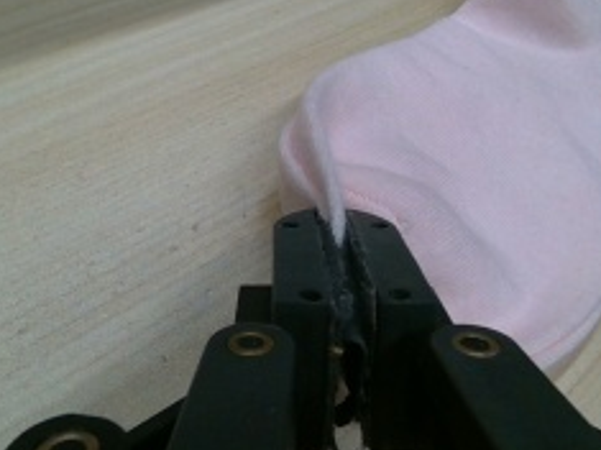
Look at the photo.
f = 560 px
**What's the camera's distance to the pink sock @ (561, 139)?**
149mm

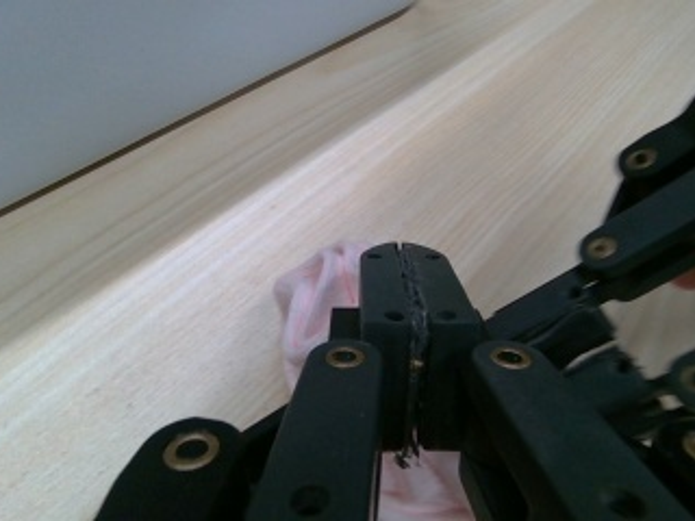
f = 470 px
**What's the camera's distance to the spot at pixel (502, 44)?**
244mm

